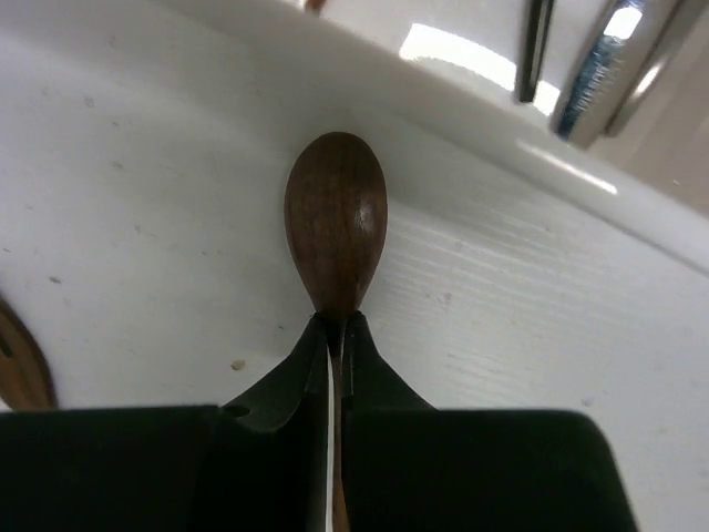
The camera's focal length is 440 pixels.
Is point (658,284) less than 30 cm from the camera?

yes

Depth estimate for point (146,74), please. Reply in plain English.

12.7 cm from the camera.

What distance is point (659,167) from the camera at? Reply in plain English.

It's 13.3 cm away.

